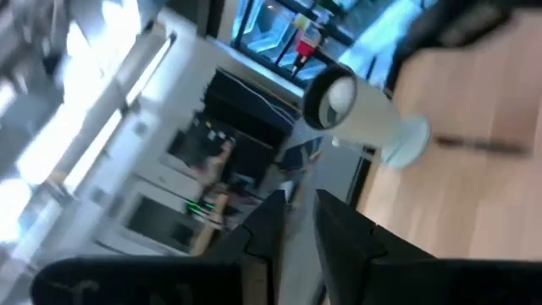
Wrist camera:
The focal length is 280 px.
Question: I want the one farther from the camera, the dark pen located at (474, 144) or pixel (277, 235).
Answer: The dark pen located at (474, 144)

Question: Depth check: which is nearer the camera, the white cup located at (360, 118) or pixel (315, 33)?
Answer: The white cup located at (360, 118)

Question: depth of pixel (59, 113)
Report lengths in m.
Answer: 3.225 m

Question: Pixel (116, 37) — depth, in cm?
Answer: 350.3 cm

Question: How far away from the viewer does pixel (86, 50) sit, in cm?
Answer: 317.4 cm

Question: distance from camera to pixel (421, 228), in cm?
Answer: 38.0 cm

